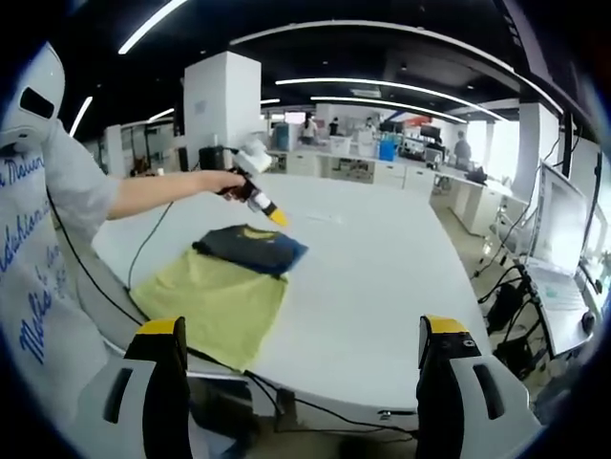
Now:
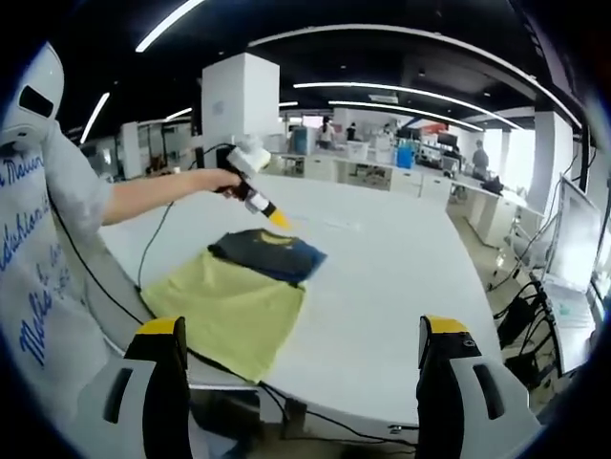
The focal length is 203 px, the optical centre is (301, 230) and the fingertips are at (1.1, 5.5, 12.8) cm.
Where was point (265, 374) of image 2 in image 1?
[251, 363]
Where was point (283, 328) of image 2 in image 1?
[266, 319]
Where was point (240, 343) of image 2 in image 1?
[226, 335]
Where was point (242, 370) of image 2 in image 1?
[229, 360]
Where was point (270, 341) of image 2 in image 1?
[254, 332]
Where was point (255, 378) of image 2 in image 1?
[241, 367]
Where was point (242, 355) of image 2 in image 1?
[229, 346]
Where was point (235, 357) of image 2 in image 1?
[222, 348]
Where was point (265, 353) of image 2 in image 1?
[250, 343]
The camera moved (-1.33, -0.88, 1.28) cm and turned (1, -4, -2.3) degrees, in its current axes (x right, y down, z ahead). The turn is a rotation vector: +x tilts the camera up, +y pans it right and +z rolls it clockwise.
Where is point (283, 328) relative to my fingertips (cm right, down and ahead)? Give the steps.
Same point in image 1: (266, 319)
Lens distortion: small
Without the rotation = (266, 319) rotated by (-1, 4, 2.3) degrees = (277, 321)
Parallax in y = 321 - 328 = -7 px, too small to triangulate
Depth by eye ≈ 33.8 cm
Right of the camera ≈ -3.3 cm
Down from the camera ≈ 17.8 cm
Offset = (right, down, depth) - fingertips = (-3.3, 17.8, 33.8) - (1.1, 5.5, 12.8) = (-4.4, 12.3, 21.0) cm
Between the fingers? no
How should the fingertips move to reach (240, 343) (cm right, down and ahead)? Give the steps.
Same point in image 1: (226, 335)
Lens distortion: too large to triangulate
Depth by eye ≈ 30.2 cm
Right of the camera ≈ -10.7 cm
Down from the camera ≈ 19.7 cm
Offset = (right, down, depth) - fingertips = (-10.7, 19.7, 30.2) - (1.1, 5.5, 12.8) = (-11.8, 14.2, 17.4) cm
Between the fingers? no
